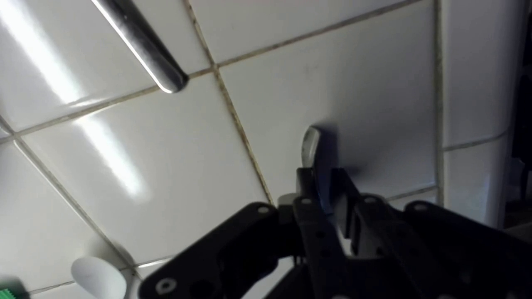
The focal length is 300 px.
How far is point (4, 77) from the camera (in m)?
0.144
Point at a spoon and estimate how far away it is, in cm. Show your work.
Pixel: (155, 54)
Edge pixels: (130, 49), (154, 31)
Apparent span = sqrt((154 - 130)**2 + (49 - 31)**2) = 30 px
Actual span ~ 1.4 cm
Depth = focal length * actual span / apparent span = 300 * 1.4 / 30 = 14.0 cm
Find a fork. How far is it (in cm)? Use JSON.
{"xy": [310, 145], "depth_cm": 16.4}
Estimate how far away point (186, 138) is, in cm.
16.3
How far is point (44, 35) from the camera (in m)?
0.135
